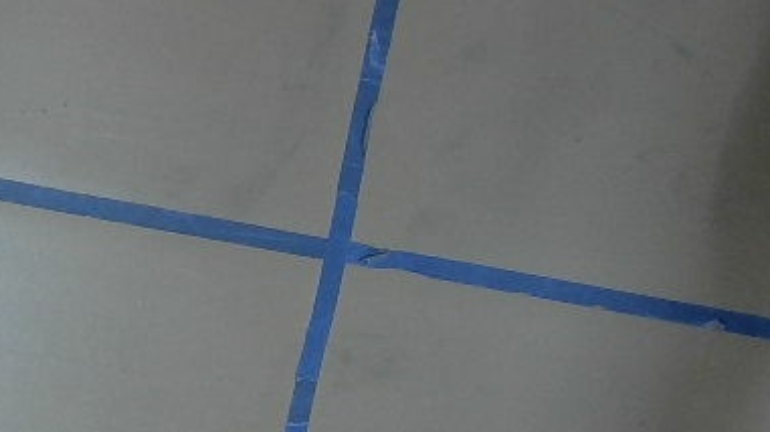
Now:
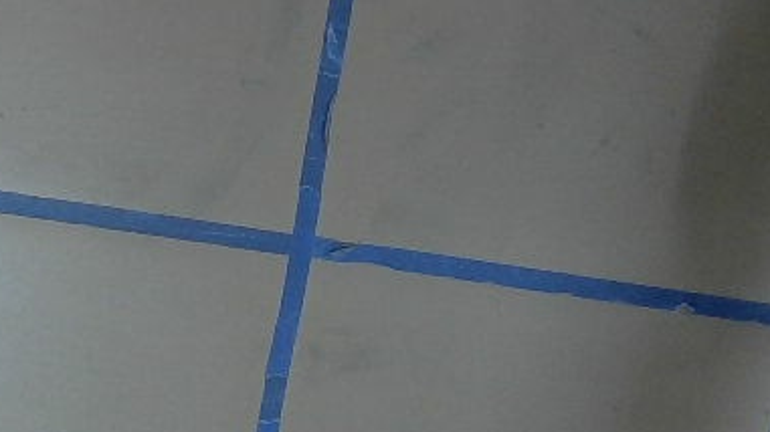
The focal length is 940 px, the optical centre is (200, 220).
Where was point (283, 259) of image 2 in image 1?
[318, 263]
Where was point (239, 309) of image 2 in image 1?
[272, 312]
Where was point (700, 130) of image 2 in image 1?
[736, 148]
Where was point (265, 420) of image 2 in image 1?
[294, 423]
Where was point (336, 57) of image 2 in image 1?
[378, 64]
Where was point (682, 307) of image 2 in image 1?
[712, 324]
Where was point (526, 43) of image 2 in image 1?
[567, 56]
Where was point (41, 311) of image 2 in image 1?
[75, 307]
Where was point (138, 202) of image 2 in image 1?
[176, 202]
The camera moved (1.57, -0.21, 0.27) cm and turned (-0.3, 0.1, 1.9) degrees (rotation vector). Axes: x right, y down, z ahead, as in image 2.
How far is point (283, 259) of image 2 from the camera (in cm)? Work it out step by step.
Same point in image 1: (318, 263)
Lens distortion: small
Corrected for the turn = (318, 263) rotated by (0.3, -0.1, -1.9) degrees = (318, 254)
Shift in x = 318 - 283 = 35 px
Pixels from centre = 318 - 200 = 118 px
Depth = (focal length * move right - pixels from centre * move ahead) / shift = (940 * 1.57 - 118 * 0.27) / 35 = (1475.8 - 31.86) / 35 = 1443.94 / 35 = 41.3 cm
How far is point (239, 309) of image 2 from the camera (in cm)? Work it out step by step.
Same point in image 1: (272, 312)
Lens distortion: small
Corrected for the turn = (272, 312) rotated by (0.3, -0.1, -1.9) degrees = (273, 305)
Shift in x = 273 - 239 = 34 px
Pixels from centre = 273 - 200 = 73 px
Depth = (focal length * move right - pixels from centre * move ahead) / shift = (940 * 1.57 - 73 * 0.27) / 34 = (1475.8 - 19.71) / 34 = 1456.09 / 34 = 42.8 cm
